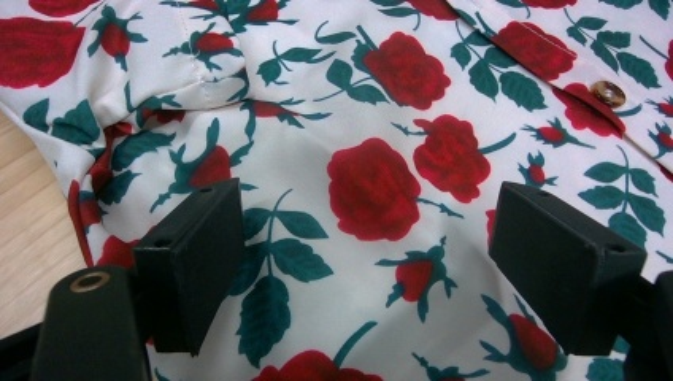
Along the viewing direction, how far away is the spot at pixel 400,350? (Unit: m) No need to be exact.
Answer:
Depth: 0.11 m.
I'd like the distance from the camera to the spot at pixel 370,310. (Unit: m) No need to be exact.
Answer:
Roughly 0.11 m from the viewpoint.
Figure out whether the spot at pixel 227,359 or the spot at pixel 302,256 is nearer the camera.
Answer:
It's the spot at pixel 227,359.
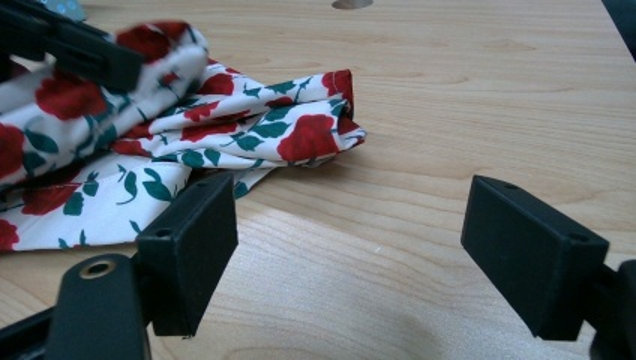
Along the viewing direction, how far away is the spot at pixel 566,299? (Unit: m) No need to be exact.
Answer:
Depth: 0.07 m.
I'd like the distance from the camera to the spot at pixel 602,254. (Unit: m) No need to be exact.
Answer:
Roughly 0.06 m from the viewpoint.
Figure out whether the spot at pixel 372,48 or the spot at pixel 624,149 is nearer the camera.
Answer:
It's the spot at pixel 624,149.
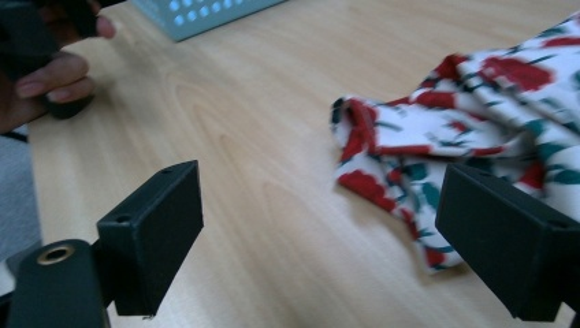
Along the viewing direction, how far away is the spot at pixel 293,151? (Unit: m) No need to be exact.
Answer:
Depth: 0.21 m.
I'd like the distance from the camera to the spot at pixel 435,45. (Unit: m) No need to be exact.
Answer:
Roughly 0.28 m from the viewpoint.
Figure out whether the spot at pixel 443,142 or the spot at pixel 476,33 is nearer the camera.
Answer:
It's the spot at pixel 443,142.
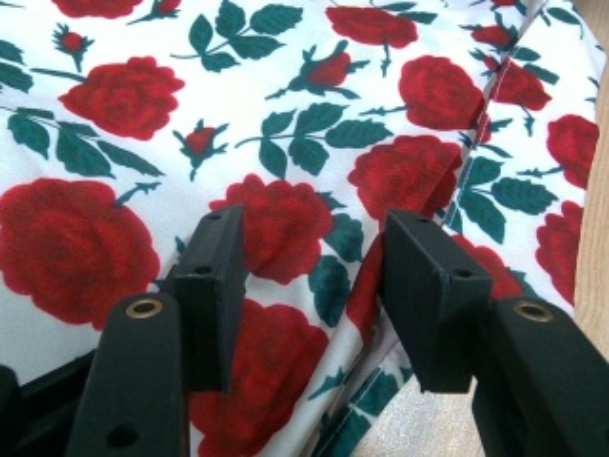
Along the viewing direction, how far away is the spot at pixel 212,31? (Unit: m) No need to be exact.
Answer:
Depth: 0.15 m.
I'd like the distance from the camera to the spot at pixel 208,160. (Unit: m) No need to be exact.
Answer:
Roughly 0.12 m from the viewpoint.
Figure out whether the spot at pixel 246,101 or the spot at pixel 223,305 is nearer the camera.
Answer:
It's the spot at pixel 223,305.
